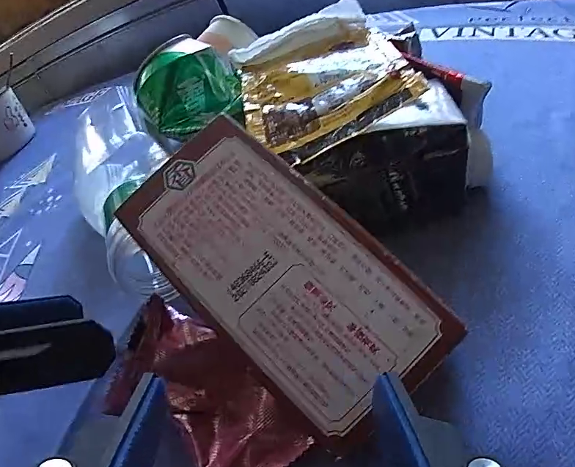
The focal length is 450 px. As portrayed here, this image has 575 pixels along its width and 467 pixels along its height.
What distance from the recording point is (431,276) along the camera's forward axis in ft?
0.596

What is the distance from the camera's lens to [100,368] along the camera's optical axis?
12.5cm

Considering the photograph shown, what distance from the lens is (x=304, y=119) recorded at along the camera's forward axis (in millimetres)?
193

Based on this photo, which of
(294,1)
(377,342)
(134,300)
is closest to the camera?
(377,342)

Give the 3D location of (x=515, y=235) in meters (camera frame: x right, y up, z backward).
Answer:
(0.100, 0.000, -0.180)

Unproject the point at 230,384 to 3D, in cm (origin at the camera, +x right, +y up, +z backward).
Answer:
(-2.1, -5.6, -16.0)

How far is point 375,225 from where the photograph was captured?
202 mm

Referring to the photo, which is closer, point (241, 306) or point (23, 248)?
point (241, 306)

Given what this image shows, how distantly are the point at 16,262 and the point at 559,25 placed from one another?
1.650ft

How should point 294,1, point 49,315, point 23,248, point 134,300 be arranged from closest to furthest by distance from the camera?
point 49,315, point 134,300, point 23,248, point 294,1

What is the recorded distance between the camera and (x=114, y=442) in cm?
8.3

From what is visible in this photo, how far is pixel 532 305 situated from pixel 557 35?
27.1 centimetres

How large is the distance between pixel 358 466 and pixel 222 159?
11.9cm

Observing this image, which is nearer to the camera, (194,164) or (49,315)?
(194,164)

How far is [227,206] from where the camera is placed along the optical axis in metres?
0.158

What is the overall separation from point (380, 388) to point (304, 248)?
0.186ft

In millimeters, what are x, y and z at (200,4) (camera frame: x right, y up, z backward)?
(-139, 383, -670)

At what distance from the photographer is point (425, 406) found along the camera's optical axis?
0.475 ft

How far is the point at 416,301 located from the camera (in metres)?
0.137

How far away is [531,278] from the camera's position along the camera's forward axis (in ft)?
0.534

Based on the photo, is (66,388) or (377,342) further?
(66,388)

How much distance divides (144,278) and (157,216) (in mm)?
48

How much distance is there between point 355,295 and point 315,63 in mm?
132
